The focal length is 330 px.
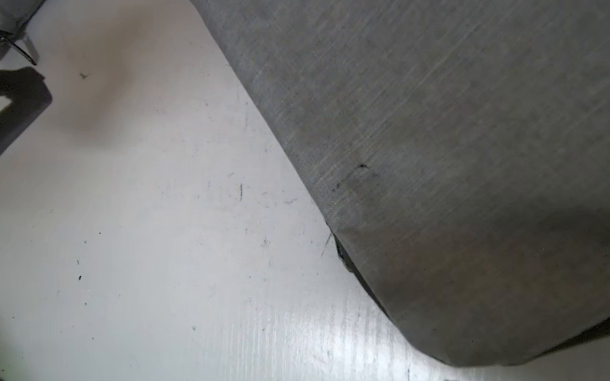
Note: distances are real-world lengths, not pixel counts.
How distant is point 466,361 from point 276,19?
0.514 ft

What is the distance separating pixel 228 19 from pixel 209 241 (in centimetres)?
11.5

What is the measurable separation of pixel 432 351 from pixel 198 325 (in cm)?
14.4

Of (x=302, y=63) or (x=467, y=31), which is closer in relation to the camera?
(x=467, y=31)

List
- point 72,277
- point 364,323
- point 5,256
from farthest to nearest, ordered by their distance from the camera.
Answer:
point 5,256
point 72,277
point 364,323

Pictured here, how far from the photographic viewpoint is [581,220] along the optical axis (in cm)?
10.2

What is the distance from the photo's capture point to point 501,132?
0.109 meters

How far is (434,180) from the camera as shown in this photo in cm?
11.9

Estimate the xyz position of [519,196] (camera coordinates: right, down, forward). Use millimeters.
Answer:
(73, 2, 108)

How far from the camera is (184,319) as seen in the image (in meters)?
0.214

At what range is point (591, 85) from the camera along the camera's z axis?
97mm

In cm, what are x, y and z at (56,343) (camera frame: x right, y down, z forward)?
(-20.3, 11.8, 27.9)

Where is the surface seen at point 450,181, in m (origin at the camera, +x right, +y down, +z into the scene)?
(0.053, -0.003, 0.117)

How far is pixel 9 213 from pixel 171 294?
8.61 inches

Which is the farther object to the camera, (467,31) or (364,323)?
(364,323)

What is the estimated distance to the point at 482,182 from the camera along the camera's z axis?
11.2 centimetres

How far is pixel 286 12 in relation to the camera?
15.2cm

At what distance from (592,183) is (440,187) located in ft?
0.149

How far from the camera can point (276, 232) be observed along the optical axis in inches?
7.33

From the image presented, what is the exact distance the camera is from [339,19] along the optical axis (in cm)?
13.9

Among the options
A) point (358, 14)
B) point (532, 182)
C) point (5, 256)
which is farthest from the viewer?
point (5, 256)

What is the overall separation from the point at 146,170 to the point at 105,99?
0.071 metres

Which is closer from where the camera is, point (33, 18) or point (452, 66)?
point (452, 66)
